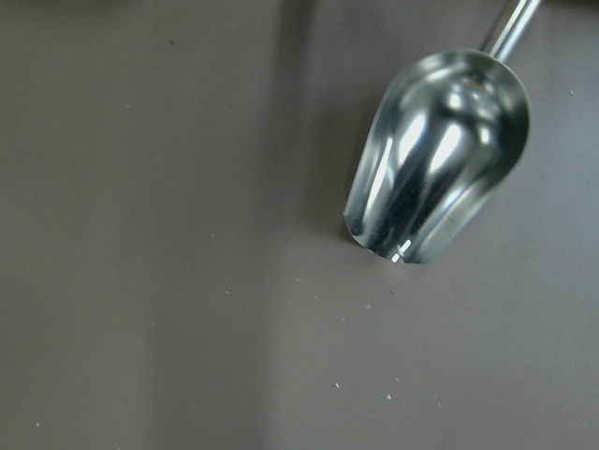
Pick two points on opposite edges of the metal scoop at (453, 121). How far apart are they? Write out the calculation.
Physical size ≈ 18.2 cm
Edges: (397, 262), (488, 36)
Apparent size = √((488 - 397)² + (262 - 36)²) = 244 px
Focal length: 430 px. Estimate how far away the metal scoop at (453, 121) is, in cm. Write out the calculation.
Distance from the camera = focal length · physical size / apparent size = 430 · 18.2 / 244 = 32.1 cm
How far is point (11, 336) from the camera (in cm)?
32.7
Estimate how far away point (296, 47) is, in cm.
32.4
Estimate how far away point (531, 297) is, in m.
0.32
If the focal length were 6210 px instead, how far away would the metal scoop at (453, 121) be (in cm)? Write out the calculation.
Distance from the camera = focal length · physical size / apparent size = 6210 · 18.2 / 244 = 463.2 cm
